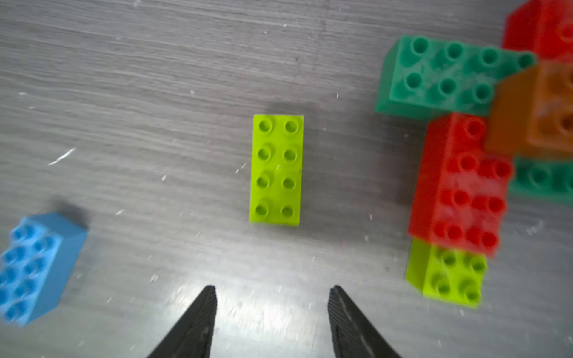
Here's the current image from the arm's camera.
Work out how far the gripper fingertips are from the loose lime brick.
7 centimetres
